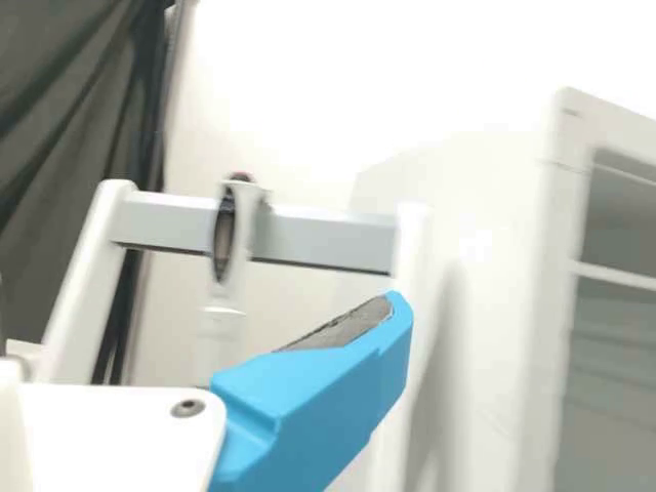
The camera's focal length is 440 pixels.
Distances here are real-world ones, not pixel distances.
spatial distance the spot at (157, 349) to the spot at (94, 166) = 0.516 m.
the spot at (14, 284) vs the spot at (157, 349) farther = The spot at (157, 349).
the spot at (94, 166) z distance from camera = 1.175 m.
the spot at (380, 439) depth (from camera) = 0.310 m.
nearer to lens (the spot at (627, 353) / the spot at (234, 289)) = The spot at (234, 289).
